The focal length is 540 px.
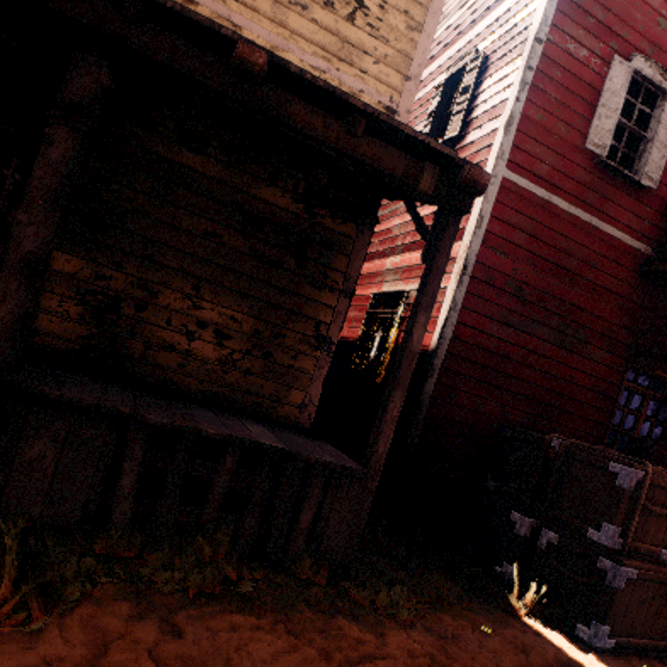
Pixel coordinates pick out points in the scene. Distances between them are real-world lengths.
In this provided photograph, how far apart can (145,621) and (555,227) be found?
7139 mm

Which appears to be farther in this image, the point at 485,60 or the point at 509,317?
the point at 485,60

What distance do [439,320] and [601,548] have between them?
11.3 ft

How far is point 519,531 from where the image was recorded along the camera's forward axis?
6002 mm

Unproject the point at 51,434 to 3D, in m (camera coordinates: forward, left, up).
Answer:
(3.96, 2.04, -0.76)

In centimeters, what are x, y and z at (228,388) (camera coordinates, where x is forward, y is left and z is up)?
(626, 120, -67)

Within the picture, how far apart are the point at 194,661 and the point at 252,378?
371 centimetres

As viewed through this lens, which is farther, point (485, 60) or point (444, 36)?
point (444, 36)

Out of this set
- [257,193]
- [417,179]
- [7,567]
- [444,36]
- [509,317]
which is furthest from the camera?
[444,36]

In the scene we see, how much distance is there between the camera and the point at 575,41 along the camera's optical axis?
25.7 ft

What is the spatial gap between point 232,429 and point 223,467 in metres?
0.36

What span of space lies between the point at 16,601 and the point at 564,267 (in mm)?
7541

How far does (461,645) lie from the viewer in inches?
159

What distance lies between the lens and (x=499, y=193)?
7508 mm

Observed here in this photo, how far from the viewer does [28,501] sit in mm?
3910

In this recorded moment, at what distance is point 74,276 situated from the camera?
570 centimetres

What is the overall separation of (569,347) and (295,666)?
21.0ft

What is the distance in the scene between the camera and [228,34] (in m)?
3.93

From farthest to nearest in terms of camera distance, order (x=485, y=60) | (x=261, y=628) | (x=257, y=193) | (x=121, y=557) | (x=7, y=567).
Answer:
(x=485, y=60), (x=257, y=193), (x=121, y=557), (x=261, y=628), (x=7, y=567)

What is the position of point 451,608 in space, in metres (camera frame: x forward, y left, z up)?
(4.80, -1.10, -2.56)

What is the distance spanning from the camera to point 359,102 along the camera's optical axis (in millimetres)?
4257

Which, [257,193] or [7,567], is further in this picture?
[257,193]

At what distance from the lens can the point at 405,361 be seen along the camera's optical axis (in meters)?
4.92
